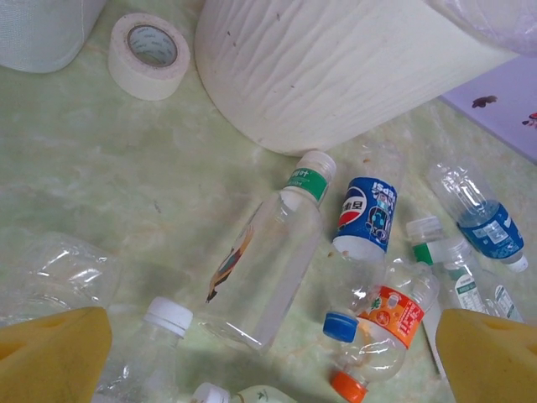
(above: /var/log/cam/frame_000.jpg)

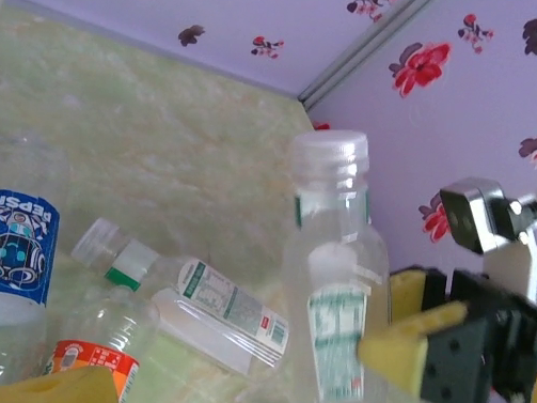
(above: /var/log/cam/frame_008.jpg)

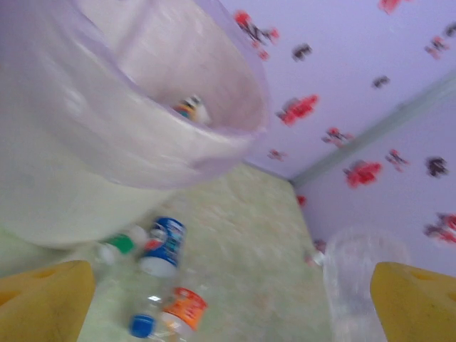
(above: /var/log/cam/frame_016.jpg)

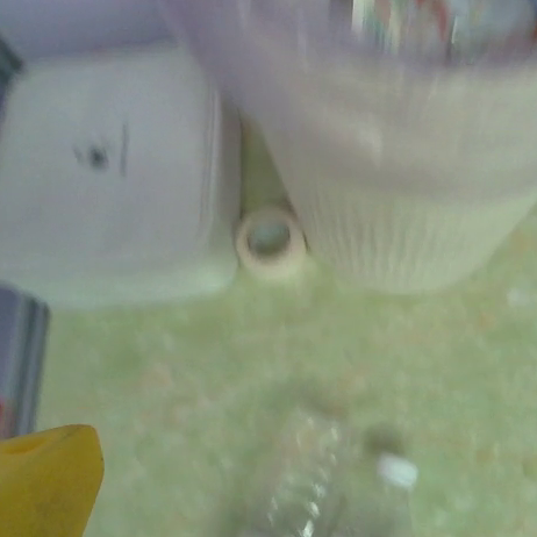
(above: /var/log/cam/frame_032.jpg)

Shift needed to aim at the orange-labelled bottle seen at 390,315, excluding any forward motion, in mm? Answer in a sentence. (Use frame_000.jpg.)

Move 116 mm right and 184 mm down.

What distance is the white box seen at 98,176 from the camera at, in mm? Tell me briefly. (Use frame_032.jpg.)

Depth: 423 mm.

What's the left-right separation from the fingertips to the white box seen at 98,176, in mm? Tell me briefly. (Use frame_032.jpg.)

About 213 mm left.

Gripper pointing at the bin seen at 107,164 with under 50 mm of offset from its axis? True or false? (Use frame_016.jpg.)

False.

